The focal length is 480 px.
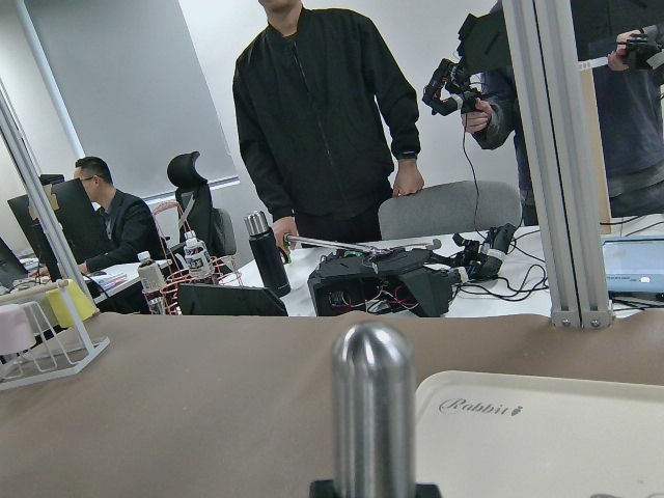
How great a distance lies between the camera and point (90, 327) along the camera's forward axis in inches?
46.38

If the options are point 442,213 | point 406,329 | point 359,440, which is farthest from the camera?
point 442,213

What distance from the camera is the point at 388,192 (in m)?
1.579

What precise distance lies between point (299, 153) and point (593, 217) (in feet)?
3.585

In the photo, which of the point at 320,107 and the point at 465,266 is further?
the point at 320,107

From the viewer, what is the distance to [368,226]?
1586mm

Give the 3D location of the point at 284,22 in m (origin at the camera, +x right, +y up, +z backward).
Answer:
(-0.142, 0.676, -1.437)

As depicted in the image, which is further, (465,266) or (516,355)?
(465,266)

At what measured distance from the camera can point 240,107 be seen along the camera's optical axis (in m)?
1.564

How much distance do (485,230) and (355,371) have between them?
1.308 meters

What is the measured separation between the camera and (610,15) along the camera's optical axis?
0.926 meters

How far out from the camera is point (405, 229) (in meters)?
1.478

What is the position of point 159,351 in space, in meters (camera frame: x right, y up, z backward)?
(-0.335, -0.201, -0.928)

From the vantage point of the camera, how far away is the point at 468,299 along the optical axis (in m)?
0.986

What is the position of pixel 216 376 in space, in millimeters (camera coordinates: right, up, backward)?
(-185, -205, -763)

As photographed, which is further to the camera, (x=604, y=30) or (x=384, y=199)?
(x=384, y=199)

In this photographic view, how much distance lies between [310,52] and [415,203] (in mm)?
553

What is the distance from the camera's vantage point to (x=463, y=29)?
109.3 cm

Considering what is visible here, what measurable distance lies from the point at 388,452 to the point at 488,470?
0.385m

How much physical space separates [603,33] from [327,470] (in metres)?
0.959

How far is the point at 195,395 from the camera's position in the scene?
0.723m

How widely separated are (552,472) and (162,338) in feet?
2.588

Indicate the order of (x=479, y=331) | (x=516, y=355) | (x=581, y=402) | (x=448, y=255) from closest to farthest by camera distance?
(x=581, y=402)
(x=516, y=355)
(x=479, y=331)
(x=448, y=255)
